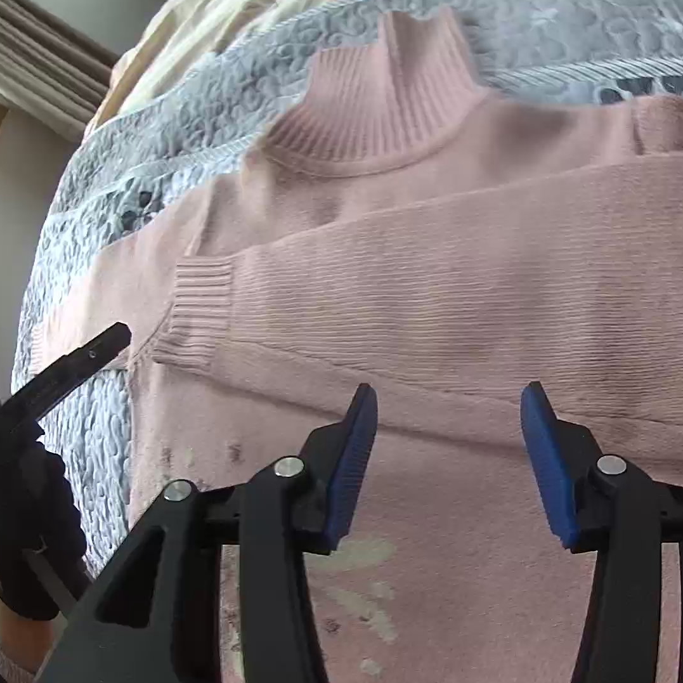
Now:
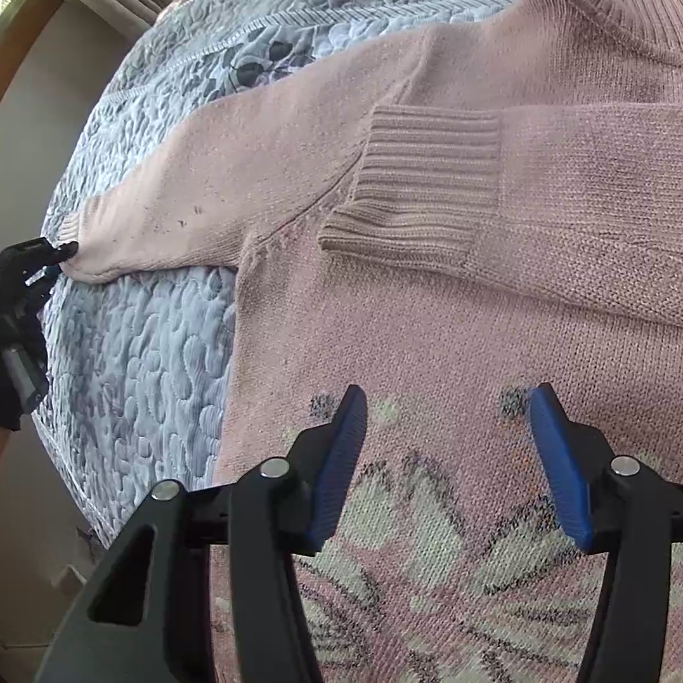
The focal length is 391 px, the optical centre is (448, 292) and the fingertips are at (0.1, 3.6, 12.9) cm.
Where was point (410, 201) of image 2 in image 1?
[193, 328]
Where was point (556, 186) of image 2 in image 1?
[255, 312]
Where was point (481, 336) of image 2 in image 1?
[220, 414]
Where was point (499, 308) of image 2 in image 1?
[229, 396]
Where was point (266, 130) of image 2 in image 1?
[136, 272]
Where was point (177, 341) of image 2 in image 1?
[107, 418]
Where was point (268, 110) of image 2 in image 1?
[137, 255]
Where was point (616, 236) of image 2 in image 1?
[278, 346]
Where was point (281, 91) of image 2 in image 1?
[143, 239]
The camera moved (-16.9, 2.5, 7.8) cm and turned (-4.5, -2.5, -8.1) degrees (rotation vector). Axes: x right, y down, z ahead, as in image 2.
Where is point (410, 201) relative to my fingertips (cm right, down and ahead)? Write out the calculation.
Match in image 1: (193, 328)
Lens distortion: too large to triangulate
Estimated depth ≈ 18.9 cm
Right of the camera = (x − centre x) × depth ÷ focal length = (410 − 448) × 18.9 ÷ 391 = -1.8 cm
Down from the camera = (y − centre y) × depth ÷ focal length = (201 − 292) × 18.9 ÷ 391 = -4.4 cm
Offset = (right, down, depth) − fingertips = (-1.8, -4.4, 18.9) − (0.1, 3.6, 12.9) = (-1.9, -8.0, 6.0) cm
Would the fingertips close on that exact spot? no
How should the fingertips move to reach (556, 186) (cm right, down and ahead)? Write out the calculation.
Match in image 1: (255, 312)
Lens distortion: too large to triangulate
Estimated depth ≈ 17.0 cm
Right of the camera ≈ 4.9 cm
Down from the camera ≈ -4.9 cm
Offset = (right, down, depth) − fingertips = (4.9, -4.9, 17.0) − (0.1, 3.6, 12.9) = (4.8, -8.5, 4.1) cm
Would the fingertips close on that exact spot? no
